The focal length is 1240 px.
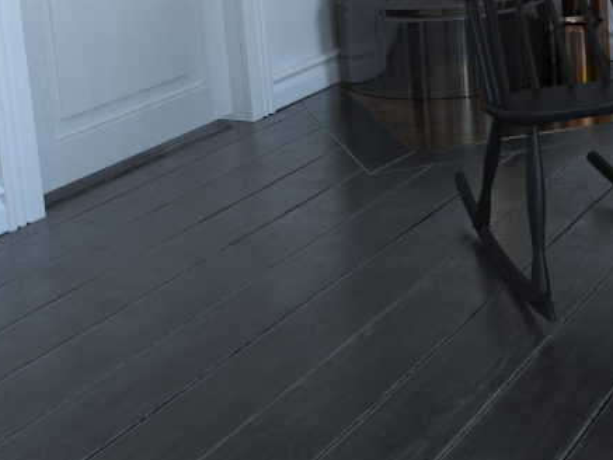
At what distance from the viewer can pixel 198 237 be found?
2997 millimetres

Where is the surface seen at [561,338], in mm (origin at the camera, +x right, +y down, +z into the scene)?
(466, 195, 2308)

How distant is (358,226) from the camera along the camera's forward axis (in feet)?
9.74

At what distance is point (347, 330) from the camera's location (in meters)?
2.43

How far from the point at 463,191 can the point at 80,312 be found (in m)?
0.92

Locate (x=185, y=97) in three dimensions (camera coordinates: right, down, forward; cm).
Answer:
(-37, -40, 380)

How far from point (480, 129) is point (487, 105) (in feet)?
3.72

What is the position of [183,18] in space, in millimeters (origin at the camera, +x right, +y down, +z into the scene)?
(-378, -637, 3734)

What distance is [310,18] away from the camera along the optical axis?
4.23m

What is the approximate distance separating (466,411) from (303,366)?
0.34 meters

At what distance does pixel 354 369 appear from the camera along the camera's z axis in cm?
228

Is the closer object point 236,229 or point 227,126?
point 236,229

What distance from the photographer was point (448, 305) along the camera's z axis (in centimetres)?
250

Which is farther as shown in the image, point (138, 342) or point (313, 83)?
point (313, 83)

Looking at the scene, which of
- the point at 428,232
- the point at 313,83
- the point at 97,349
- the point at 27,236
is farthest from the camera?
the point at 313,83

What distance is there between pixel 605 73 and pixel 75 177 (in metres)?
1.49

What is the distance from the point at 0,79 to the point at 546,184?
1385mm

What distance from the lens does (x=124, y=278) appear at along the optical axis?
9.17ft

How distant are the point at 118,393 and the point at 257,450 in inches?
13.6

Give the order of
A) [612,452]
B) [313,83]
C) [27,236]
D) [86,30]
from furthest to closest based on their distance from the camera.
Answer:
1. [313,83]
2. [86,30]
3. [27,236]
4. [612,452]

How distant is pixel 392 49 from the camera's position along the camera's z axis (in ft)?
13.2

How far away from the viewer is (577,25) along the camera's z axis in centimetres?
415

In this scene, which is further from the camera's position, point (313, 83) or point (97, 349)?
point (313, 83)
